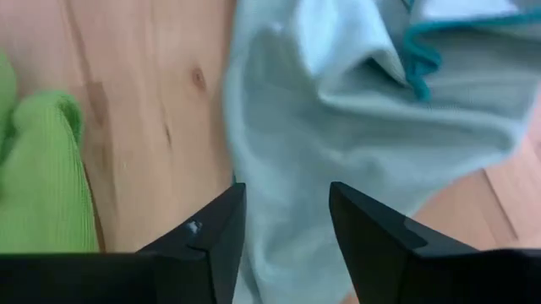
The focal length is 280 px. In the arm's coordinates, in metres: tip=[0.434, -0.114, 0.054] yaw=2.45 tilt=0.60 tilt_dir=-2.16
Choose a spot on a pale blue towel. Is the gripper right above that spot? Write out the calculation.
Pale blue towel: at (355, 110)
Spot straight below the gripper: (293, 203)
Gap right in the picture: about 0.032 m
Gap up in the picture: about 0.047 m
Picture right, in the arm's axes = (cos(yaw), sin(yaw)) = (cos(2.45), sin(2.45)) = (-0.770, 0.638)
Picture up, in the arm's axes = (-sin(yaw), cos(yaw)) = (-0.638, -0.770)
Move = gap right * picture right + gap up * picture up = 0.032 * (-0.770, 0.638) + 0.047 * (-0.638, -0.770) = (-0.055, -0.016) m
New position = tip + move = (0.434, -0.114) + (-0.055, -0.016) = (0.379, -0.130) m
Distance to move = sqrt((-0.055)^2 + (-0.016)^2) = 0.057 m
Lined up (within 0.02 m)? 0.057 >= 0.02, so no
